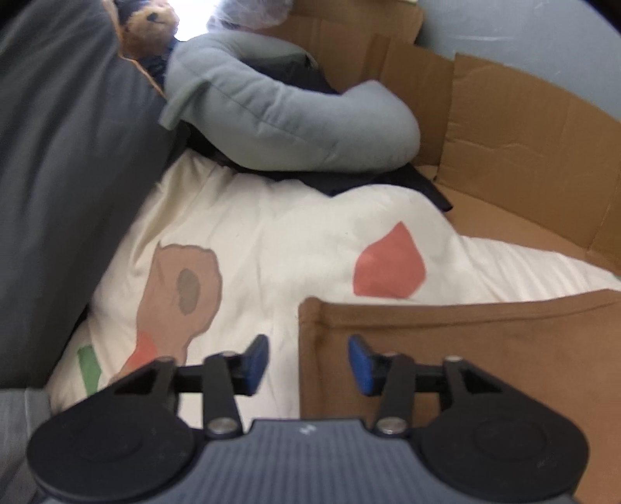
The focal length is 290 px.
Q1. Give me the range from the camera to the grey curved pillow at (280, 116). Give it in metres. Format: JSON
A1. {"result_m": 0.200}

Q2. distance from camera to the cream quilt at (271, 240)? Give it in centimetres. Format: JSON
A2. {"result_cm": 20.8}

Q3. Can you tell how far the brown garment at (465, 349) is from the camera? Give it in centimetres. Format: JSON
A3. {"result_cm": 17.8}

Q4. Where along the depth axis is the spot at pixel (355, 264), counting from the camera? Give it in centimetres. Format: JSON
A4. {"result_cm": 20.1}

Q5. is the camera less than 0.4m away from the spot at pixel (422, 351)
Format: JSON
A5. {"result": true}

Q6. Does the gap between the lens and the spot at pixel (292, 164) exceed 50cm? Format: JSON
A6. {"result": false}

